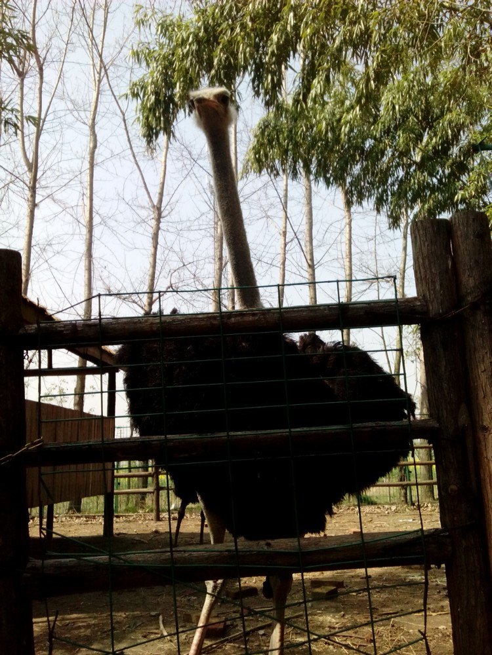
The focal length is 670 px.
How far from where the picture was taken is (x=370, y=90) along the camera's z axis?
32.2 feet

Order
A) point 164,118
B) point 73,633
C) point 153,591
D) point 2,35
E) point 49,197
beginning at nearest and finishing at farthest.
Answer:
point 73,633 < point 153,591 < point 2,35 < point 164,118 < point 49,197

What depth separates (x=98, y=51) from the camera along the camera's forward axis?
1862cm

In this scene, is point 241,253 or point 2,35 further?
point 2,35

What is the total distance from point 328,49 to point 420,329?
28.0 ft

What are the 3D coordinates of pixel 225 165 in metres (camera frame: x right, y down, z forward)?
(-0.16, -1.30, 5.36)

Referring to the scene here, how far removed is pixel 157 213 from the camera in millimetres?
18578

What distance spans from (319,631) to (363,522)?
176 inches

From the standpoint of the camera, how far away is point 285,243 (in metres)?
20.5

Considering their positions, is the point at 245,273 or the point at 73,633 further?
the point at 245,273

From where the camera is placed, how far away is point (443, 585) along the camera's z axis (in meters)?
4.60

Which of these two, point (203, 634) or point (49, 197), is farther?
point (49, 197)

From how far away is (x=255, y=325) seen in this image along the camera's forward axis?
2189mm

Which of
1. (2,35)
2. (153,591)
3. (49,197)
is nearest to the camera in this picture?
(153,591)

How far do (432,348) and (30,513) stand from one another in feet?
24.6

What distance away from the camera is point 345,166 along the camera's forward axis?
454 inches

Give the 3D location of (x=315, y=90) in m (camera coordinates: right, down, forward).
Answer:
(1.04, -3.55, 9.99)

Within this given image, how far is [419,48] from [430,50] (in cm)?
26

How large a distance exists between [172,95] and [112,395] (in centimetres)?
651

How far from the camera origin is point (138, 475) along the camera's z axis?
8.30 m

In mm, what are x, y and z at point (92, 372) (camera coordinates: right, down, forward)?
(-1076, 314, 4672)

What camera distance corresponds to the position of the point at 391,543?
209 centimetres

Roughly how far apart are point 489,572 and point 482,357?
2.15ft
